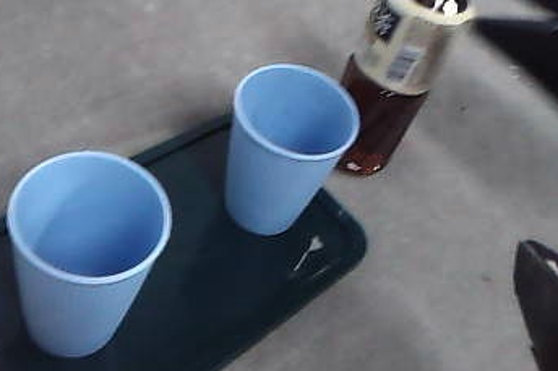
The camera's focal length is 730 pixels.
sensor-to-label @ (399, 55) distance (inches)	20.8
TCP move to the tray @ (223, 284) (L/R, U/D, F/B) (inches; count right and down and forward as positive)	[-0.7, 9.2, 12.8]
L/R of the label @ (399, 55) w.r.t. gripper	right
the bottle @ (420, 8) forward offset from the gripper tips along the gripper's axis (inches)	15.2
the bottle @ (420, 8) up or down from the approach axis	down
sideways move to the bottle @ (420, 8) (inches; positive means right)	4.6
